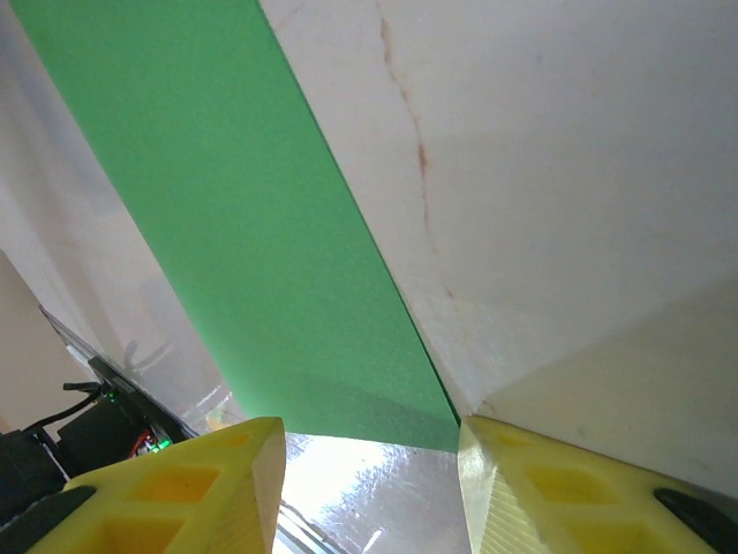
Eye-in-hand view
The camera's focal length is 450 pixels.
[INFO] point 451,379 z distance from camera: 8.8 cm.
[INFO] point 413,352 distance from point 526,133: 5.1 cm.
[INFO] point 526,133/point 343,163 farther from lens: Point 343,163.
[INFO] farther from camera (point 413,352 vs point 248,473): Point 413,352.
